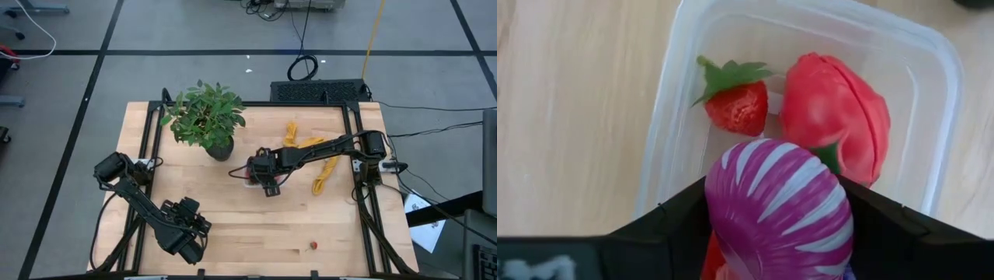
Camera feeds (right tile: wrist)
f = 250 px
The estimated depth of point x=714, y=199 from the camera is 3.1 inches.
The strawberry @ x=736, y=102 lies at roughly 3.9 inches from the camera.
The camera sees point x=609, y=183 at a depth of 5.3 inches.
